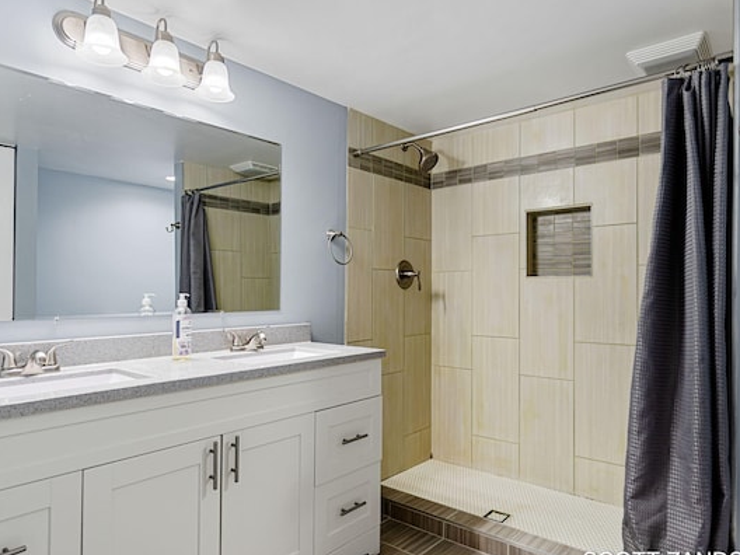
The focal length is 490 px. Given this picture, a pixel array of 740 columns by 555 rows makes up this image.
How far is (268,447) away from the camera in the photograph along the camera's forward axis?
1.77 metres

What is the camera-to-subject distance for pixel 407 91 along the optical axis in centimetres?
267

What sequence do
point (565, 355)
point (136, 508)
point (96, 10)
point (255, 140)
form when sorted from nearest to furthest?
1. point (136, 508)
2. point (96, 10)
3. point (255, 140)
4. point (565, 355)

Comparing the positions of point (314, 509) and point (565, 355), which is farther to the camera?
point (565, 355)

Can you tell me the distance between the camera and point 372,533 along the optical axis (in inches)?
87.0

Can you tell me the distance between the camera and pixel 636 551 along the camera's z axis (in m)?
1.81

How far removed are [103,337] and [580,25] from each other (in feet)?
7.27

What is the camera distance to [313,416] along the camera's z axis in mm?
1943

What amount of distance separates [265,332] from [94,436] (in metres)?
1.05

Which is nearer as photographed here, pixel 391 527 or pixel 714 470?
pixel 714 470

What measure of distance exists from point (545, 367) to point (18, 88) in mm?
2826

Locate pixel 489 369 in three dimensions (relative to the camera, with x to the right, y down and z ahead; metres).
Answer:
(0.77, 0.59, 3.17)

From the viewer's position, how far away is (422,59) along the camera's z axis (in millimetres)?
2310

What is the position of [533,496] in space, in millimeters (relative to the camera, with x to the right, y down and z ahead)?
(929, 1250, 2788)

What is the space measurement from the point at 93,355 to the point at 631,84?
230cm

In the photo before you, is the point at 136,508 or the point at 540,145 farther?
the point at 540,145

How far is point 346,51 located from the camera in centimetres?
222

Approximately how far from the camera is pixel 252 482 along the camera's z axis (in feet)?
5.64

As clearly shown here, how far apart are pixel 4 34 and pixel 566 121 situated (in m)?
2.67

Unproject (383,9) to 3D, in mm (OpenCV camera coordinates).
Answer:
(51, -1028, 1899)

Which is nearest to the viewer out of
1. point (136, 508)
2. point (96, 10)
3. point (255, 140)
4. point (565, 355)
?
point (136, 508)

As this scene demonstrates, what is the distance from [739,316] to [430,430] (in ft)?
7.27

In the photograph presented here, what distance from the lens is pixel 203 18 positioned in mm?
1933
